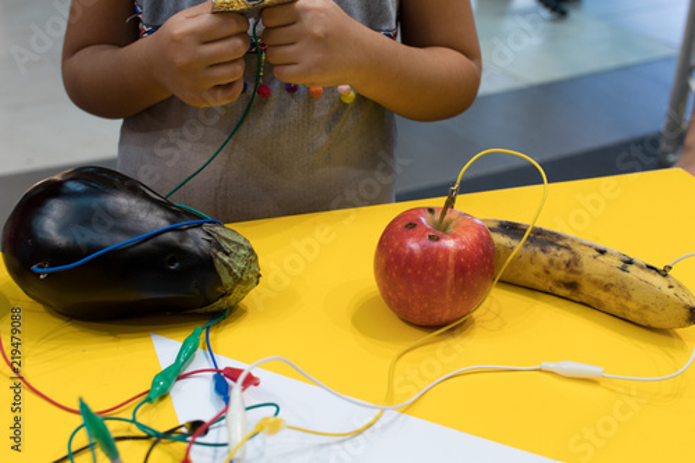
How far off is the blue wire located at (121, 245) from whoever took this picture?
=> Looks like 640mm.
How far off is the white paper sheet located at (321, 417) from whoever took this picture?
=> Looks like 600mm.
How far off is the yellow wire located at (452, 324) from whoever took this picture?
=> Looks like 660mm.
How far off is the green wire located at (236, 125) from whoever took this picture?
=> Looks like 813mm.
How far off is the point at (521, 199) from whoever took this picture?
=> Looks like 799mm.
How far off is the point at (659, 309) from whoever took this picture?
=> Looks like 657mm.
